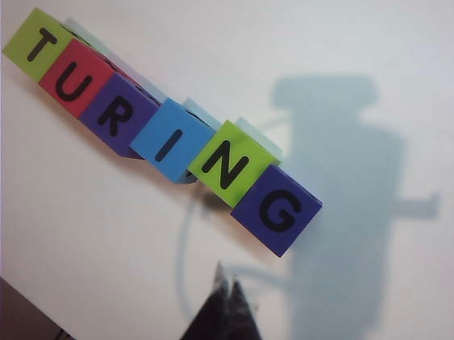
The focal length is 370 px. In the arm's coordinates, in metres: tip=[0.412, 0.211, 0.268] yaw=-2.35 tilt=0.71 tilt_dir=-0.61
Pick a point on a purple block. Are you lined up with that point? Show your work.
Purple block: at (276, 209)
Going straight down, the gripper lands at: (287, 232)
Offset right in the picture ≈ -0.008 m
Offset up in the picture ≈ 0.017 m
Picture right, in the arm's axes = (cos(yaw), sin(yaw)) = (cos(-2.35), sin(-2.35)) = (-0.703, -0.711)
Picture up, in the arm's axes = (-sin(yaw), cos(yaw)) = (0.711, -0.703)
Move = offset right × picture right + offset up × picture up = -0.008 × (-0.703, -0.711) + 0.017 × (0.711, -0.703) = (0.018, -0.006) m
Goal = tip + move = (0.412, 0.211) + (0.018, -0.006) = (0.430, 0.205) m
Distance to move = √(0.018² + (-0.006)²) = 0.019 m
Lined up (within 0.02 m)? 0.019 < 0.02, so yes
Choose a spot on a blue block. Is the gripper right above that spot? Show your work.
Blue block: at (174, 136)
Going straight down, the gripper lands at: (287, 232)
Offset right in the picture ≈ -0.091 m
Offset up in the picture ≈ 0.072 m
Picture right, in the arm's axes = (cos(yaw), sin(yaw)) = (cos(-2.35), sin(-2.35)) = (-0.703, -0.711)
Picture up, in the arm's axes = (-sin(yaw), cos(yaw)) = (0.711, -0.703)
Move = offset right × picture right + offset up × picture up = -0.091 × (-0.703, -0.711) + 0.072 × (0.711, -0.703) = (0.115, 0.014) m
Goal = tip + move = (0.412, 0.211) + (0.115, 0.014) = (0.527, 0.225) m
Distance to move = √(0.115² + 0.014²) = 0.116 m
Lined up (within 0.02 m)? 0.116 ≥ 0.02, so no
